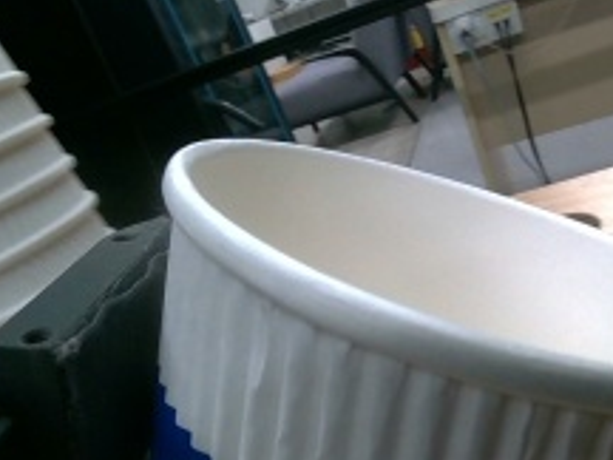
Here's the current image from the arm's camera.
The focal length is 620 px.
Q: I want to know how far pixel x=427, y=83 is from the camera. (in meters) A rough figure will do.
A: 3.89 meters
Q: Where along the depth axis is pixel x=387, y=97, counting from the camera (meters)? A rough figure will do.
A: 3.42 meters
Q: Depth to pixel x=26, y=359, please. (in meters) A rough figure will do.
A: 0.07 meters
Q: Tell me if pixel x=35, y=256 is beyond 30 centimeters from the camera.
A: No
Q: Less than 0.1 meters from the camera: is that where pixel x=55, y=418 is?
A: Yes
